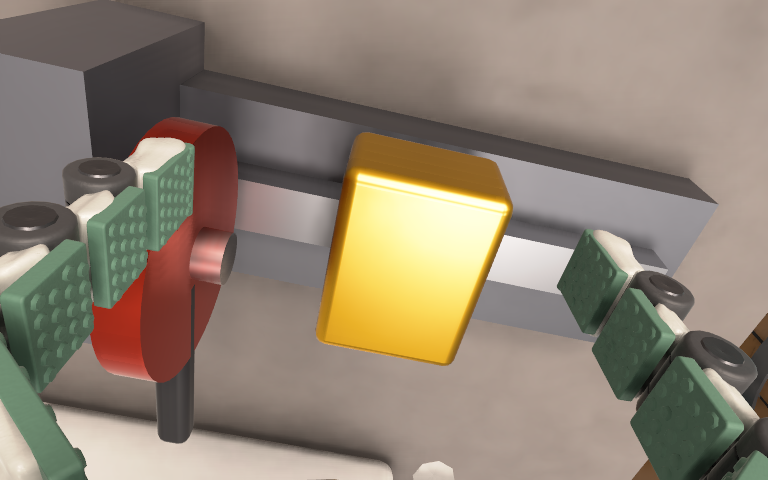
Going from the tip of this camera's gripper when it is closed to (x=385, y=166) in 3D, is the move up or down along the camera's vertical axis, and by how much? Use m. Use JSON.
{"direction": "up", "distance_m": 0.023}

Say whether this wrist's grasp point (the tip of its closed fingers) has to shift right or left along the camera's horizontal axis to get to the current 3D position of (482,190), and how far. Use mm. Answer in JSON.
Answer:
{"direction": "right", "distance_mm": 38}

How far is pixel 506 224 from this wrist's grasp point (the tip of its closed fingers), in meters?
0.07

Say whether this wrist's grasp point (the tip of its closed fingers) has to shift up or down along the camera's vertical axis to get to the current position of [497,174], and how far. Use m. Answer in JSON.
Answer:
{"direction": "up", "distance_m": 0.022}

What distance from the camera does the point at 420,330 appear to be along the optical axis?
0.748 feet

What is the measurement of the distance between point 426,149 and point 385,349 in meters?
0.10

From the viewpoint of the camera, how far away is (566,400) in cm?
40.2

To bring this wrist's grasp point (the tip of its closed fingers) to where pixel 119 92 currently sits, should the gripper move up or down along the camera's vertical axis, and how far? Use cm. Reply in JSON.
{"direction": "up", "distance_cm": 5.1}

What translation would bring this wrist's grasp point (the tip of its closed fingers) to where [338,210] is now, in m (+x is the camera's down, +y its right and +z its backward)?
(-0.006, -0.020, -0.052)

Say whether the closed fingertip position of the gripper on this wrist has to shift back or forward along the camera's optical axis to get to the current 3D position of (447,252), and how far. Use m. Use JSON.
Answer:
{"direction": "forward", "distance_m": 0.055}

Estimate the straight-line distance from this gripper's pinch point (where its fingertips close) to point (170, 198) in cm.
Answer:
6.1

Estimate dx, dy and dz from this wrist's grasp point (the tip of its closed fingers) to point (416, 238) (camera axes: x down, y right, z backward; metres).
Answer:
(0.006, 0.012, -0.052)

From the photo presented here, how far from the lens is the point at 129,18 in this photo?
237mm

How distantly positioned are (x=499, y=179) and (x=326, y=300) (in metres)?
0.09

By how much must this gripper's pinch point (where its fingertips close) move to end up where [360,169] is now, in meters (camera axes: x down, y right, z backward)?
(-0.021, -0.011, -0.041)

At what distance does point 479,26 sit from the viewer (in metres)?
0.26

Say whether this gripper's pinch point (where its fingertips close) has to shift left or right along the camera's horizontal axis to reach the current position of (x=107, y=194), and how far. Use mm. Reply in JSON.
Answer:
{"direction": "left", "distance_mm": 61}

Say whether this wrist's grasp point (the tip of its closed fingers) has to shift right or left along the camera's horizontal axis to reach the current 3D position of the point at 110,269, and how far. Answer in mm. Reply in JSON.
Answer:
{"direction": "left", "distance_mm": 59}

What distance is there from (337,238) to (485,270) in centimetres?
6.4

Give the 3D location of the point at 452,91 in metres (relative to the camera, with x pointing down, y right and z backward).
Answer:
(-0.083, 0.038, -0.277)
